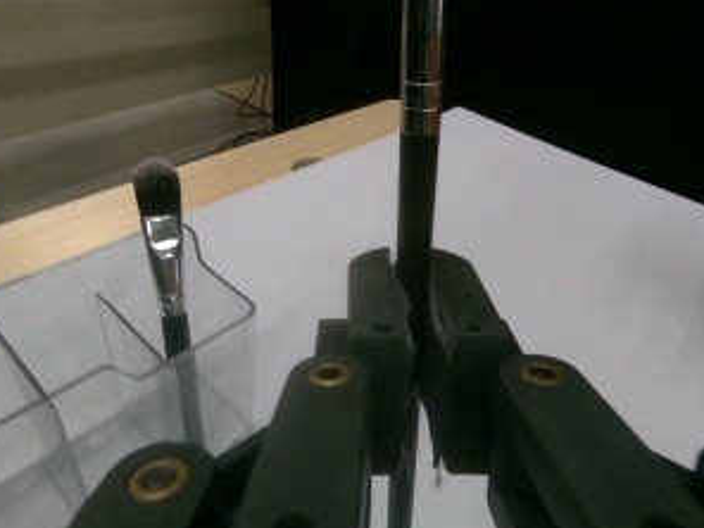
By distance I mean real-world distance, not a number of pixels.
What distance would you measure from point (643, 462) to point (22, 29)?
5.056ft

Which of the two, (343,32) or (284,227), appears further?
(343,32)

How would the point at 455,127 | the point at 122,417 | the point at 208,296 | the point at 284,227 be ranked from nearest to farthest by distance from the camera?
the point at 122,417, the point at 208,296, the point at 284,227, the point at 455,127

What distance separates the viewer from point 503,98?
3.755 feet

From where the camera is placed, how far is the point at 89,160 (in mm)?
1738

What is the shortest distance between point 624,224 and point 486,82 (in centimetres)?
77.2

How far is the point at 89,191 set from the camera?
1593 mm

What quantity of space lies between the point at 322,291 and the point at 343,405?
0.299 metres

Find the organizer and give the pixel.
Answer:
[32,391]

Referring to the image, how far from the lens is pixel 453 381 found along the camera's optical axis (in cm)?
7.8

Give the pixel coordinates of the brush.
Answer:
(419, 212)

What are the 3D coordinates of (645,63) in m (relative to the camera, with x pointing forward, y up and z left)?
(0.903, 0.358, -0.523)

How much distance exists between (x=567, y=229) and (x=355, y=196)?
19.6 cm

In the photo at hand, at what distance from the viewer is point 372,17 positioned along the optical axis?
4.430ft

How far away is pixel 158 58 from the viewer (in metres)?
1.544

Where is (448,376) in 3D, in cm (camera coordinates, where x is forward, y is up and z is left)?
(7.9, -1.7, -1.5)

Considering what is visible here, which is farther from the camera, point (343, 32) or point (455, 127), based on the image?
point (343, 32)

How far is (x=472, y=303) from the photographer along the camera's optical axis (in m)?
0.087

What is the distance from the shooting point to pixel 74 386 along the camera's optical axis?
0.532 ft
